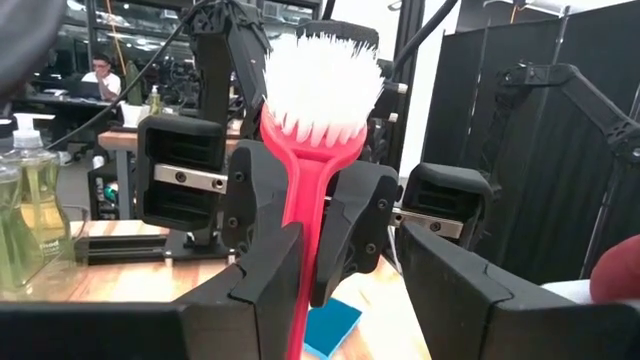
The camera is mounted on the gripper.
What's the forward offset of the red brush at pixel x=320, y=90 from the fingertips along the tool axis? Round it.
0.02 metres
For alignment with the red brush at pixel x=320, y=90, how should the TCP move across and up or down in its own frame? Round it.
0.01 metres to the left, then 0.05 metres up
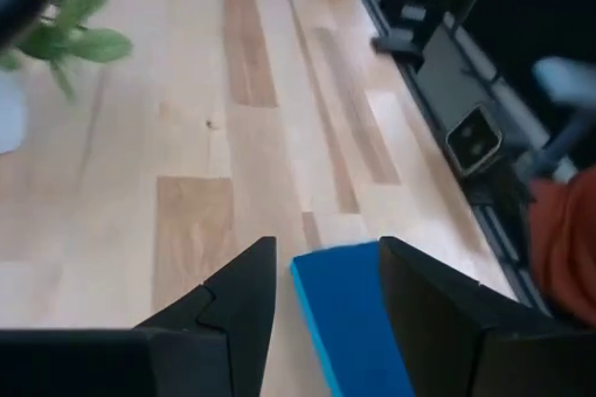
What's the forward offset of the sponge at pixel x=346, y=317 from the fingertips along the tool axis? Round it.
0.07 metres
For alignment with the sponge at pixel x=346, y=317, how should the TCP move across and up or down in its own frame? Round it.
0.02 metres to the right, then 0.07 metres down
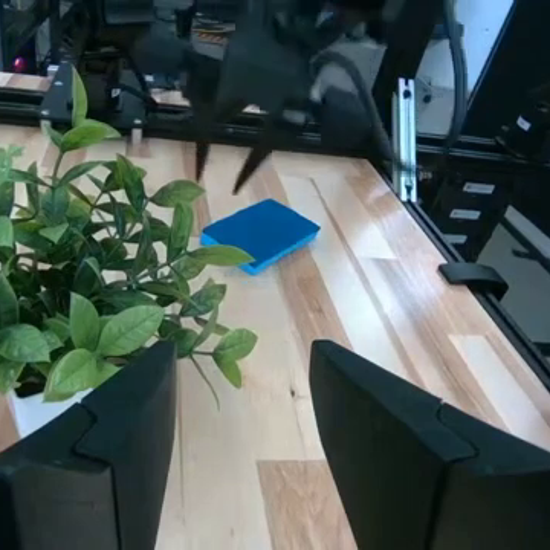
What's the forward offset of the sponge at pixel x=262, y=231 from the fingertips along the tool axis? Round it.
0.34 metres
